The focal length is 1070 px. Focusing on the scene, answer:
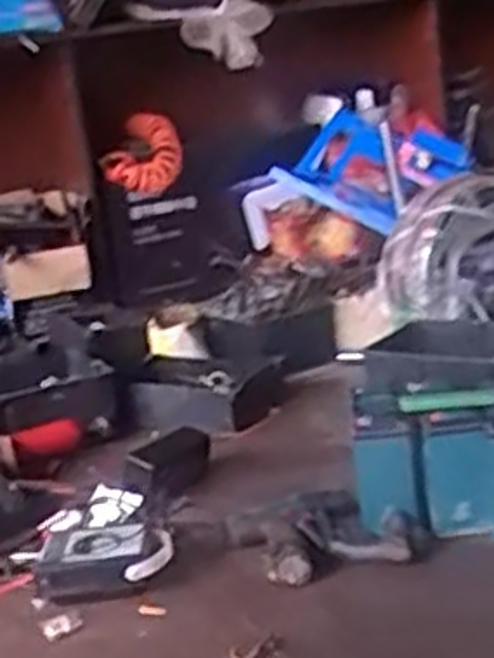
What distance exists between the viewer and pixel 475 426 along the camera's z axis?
4.656 ft

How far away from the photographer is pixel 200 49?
2.760m

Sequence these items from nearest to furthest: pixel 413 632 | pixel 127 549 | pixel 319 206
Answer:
pixel 413 632 → pixel 127 549 → pixel 319 206

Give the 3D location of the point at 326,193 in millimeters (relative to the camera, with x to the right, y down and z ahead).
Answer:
(198, -338, 2664)

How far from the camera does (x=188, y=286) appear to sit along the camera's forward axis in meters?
2.787

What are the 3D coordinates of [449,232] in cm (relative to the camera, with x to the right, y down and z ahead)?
(39.5, -18.8, 209.9)

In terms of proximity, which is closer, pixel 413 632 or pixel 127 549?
pixel 413 632

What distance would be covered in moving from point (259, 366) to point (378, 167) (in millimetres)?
803

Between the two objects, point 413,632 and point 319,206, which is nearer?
point 413,632

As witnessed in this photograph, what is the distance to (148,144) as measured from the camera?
9.024ft

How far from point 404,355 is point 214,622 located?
0.818 meters

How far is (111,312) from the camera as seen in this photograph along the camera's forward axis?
2.577 meters

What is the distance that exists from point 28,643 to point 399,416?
0.568 meters

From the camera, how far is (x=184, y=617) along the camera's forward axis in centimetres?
130.9

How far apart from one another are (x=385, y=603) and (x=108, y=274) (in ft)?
4.728

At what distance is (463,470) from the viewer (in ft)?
4.797

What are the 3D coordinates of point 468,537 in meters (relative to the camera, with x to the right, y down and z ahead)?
(0.289, 0.272, 1.412)

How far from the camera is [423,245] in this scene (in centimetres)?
211.3

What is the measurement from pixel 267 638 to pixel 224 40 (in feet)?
5.997

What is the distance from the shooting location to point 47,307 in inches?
98.50

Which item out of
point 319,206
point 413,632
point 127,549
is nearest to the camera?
point 413,632

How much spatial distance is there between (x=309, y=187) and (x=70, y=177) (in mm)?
604
